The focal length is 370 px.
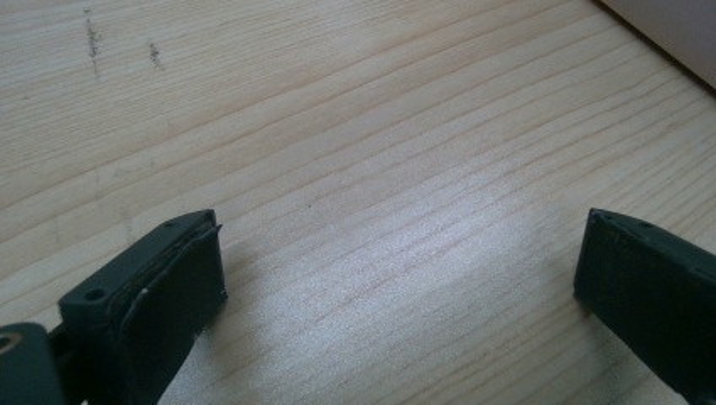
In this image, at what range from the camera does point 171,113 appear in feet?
0.425

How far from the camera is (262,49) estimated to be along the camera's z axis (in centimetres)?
14.2

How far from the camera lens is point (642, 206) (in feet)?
0.366

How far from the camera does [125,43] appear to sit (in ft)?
0.475

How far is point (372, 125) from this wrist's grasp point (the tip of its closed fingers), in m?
0.037

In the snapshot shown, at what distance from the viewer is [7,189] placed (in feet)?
0.386

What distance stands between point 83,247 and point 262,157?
59mm

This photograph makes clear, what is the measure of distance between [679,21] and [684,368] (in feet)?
0.414

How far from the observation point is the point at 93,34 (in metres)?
0.147

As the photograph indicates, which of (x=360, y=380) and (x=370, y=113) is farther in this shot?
(x=370, y=113)

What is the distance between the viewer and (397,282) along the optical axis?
0.339ft

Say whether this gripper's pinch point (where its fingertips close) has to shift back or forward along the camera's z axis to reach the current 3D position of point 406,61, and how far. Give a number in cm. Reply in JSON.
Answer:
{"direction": "forward", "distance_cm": 2.5}

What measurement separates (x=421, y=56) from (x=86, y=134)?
0.123 m

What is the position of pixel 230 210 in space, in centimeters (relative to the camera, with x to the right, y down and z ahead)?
(-4.0, 0.2, 11.4)

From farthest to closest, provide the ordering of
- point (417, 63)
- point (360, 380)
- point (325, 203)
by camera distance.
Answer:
point (417, 63) > point (325, 203) > point (360, 380)

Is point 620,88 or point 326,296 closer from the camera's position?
point 326,296

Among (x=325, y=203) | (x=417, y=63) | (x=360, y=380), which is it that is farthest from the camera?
(x=417, y=63)

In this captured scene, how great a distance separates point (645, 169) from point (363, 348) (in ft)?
0.346

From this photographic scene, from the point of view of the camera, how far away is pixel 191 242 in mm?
74

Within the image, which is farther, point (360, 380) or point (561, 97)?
point (561, 97)

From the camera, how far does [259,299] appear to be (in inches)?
4.02

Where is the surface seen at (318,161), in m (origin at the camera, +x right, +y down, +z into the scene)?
(-0.013, -0.014, 0.121)

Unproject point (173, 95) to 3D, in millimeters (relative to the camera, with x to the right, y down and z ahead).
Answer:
(-68, -39, 133)

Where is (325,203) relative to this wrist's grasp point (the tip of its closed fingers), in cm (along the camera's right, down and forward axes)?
(-2.0, -0.7, 0.1)

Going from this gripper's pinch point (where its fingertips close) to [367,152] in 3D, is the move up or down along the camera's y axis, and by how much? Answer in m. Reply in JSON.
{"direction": "up", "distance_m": 0.024}

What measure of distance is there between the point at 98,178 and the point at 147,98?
0.111 ft

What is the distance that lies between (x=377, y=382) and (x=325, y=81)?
0.331 ft
